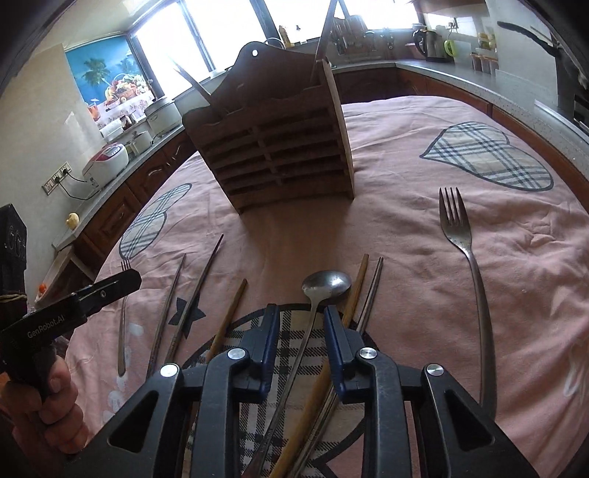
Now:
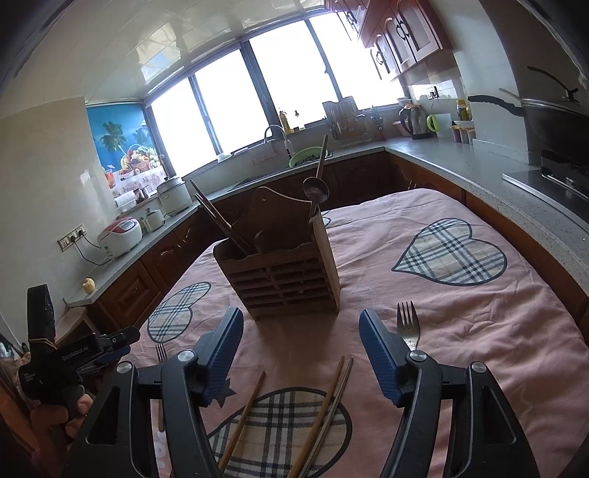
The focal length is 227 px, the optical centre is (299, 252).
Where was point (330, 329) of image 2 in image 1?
[343, 217]
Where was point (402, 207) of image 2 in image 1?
[422, 106]
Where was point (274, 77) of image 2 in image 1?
out of view
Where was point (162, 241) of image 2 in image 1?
[149, 161]
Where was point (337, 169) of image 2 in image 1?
[340, 80]
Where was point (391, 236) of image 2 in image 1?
[414, 126]
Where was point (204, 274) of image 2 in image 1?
[186, 177]
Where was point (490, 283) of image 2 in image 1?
[541, 193]
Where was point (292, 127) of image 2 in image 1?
[292, 41]
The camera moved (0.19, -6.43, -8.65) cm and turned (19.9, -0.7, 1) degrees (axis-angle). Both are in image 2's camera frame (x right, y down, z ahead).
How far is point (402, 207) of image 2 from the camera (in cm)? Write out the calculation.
Same point in image 1: (422, 106)
Lens distortion: too large to triangulate
Estimated depth ~ 52.1 cm
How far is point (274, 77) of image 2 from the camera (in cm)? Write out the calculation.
Same point in image 1: out of view, so can't triangulate
Estimated depth ~ 168.3 cm
